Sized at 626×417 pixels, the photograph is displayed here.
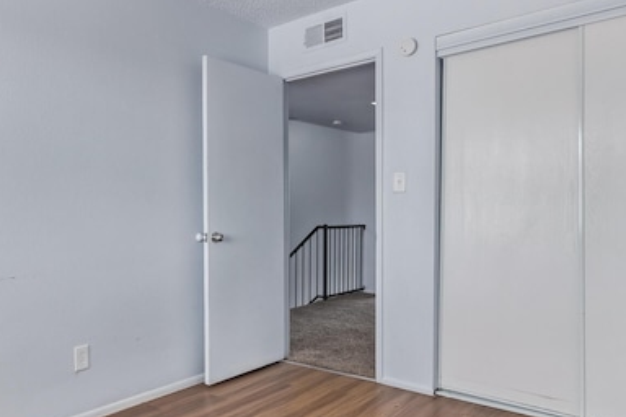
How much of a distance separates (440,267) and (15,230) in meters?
2.30

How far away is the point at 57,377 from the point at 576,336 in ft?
8.39

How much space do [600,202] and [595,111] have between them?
0.44m

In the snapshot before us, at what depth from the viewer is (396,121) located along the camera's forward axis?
3.17 metres

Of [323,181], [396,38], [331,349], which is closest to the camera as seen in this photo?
[396,38]

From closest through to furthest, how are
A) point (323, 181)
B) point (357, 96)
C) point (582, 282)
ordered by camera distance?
point (582, 282)
point (357, 96)
point (323, 181)

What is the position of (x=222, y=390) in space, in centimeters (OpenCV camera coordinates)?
(-56, 110, 300)

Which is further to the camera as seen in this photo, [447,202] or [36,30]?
[447,202]

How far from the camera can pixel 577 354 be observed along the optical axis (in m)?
2.70

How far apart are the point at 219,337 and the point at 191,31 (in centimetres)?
192

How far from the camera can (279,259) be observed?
3.63 metres

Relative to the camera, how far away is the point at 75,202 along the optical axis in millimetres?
2383

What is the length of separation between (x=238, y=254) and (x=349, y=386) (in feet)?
3.47

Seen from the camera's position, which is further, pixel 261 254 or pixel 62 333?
pixel 261 254

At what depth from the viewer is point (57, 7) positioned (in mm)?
2321

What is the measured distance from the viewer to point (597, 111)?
265 centimetres

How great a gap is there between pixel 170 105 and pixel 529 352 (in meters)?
2.39

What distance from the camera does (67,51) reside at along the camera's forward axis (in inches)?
93.0

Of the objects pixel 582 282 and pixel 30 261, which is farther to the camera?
pixel 582 282

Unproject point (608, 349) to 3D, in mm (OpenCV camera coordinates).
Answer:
(1370, 668, 2620)

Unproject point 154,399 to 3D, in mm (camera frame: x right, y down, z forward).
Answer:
(-913, 1095, 2762)

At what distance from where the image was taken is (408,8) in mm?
3134

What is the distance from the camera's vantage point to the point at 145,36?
277 centimetres
